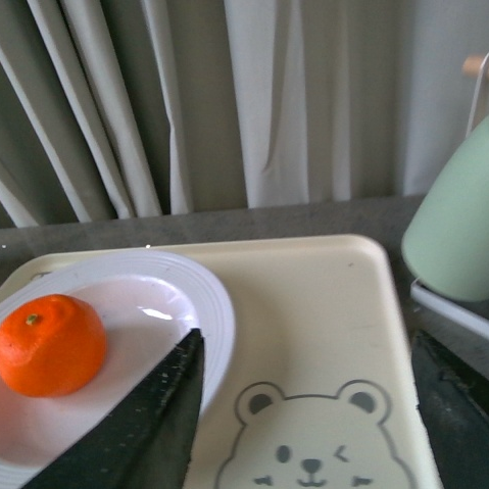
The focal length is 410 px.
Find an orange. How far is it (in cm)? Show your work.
Pixel: (49, 346)
Endpoints: (27, 302), (72, 391)
Span in pixels = sqrt((72 - 27)^2 + (391 - 302)^2) = 100 px
Real span: about 7.3 cm
Depth = focal length * real span / span in pixels = 410 * 7.3 / 100 = 29.9 cm
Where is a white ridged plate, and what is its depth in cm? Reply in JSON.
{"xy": [148, 295], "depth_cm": 36.5}
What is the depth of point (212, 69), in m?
0.405
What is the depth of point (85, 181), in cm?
48.8
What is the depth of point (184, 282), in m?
0.348
